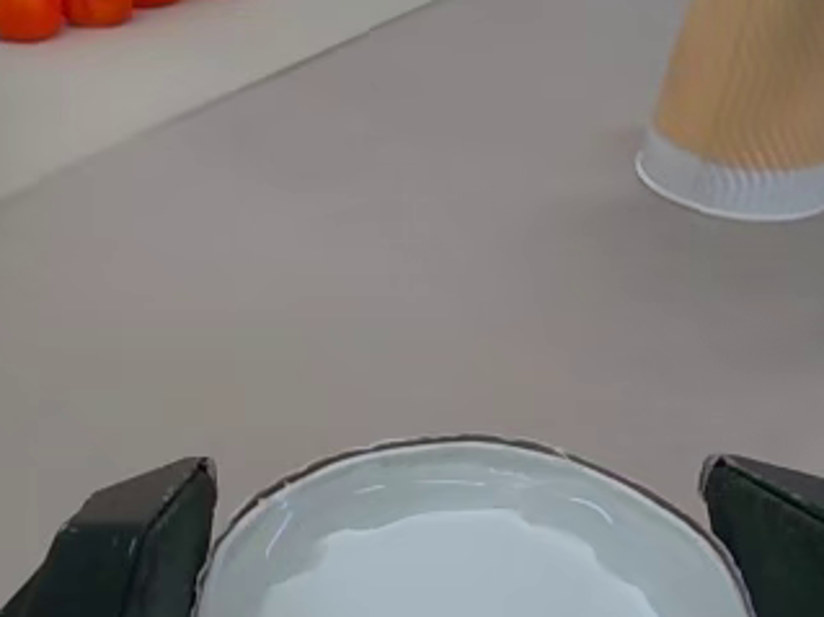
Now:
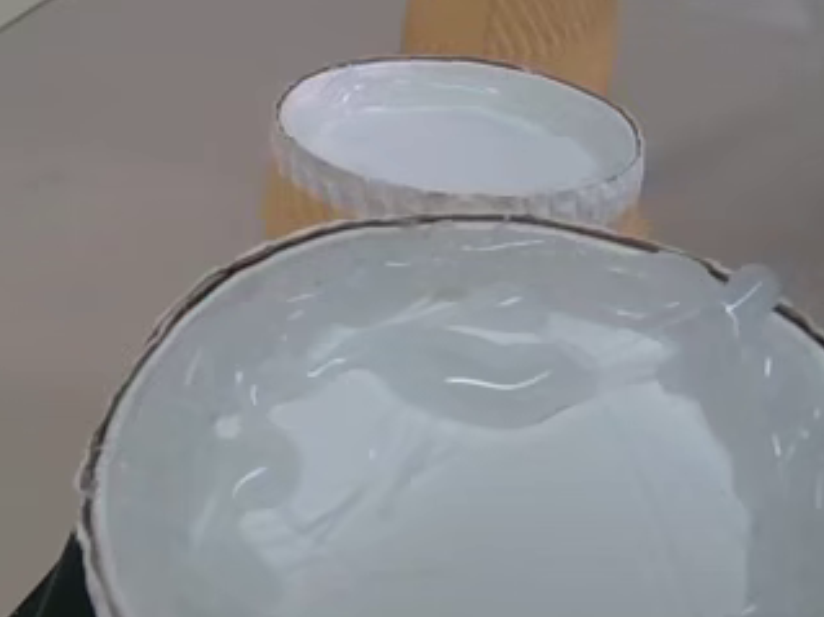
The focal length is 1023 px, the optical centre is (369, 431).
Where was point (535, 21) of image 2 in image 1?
[775, 47]
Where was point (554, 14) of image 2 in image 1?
[792, 42]
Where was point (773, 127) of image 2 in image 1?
out of view
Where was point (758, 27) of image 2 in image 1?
out of view
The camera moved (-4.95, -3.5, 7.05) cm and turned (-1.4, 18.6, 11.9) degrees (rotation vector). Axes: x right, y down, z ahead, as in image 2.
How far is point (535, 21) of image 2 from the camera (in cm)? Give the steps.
Same point in image 1: (775, 47)
Lens distortion: small
Corrected for the turn = (775, 47) rotated by (1.4, -18.6, -11.9) degrees = (344, 3)
Parallax in x = 344 - 535 = -191 px
Pixels from centre = 344 - 369 = -25 px
Depth = (focal length * move right - pixels from centre * move ahead) / parallax = (1023 * (-4.95) - (-25) * 7.05) / (-191) = (-5063.85 - (-176.25)) / (-191) = -4887.6 / (-191) = 25.6 cm
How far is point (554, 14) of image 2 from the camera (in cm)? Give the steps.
Same point in image 1: (792, 42)
Lens distortion: small
Corrected for the turn = (792, 42) rotated by (1.4, -18.6, -11.9) degrees = (358, -3)
Parallax in x = 358 - 554 = -196 px
Pixels from centre = 358 - 369 = -11 px
Depth = (focal length * move right - pixels from centre * move ahead) / parallax = (1023 * (-4.95) - (-11) * 7.05) / (-196) = (-5063.85 - (-77.55)) / (-196) = -4986.3 / (-196) = 25.4 cm
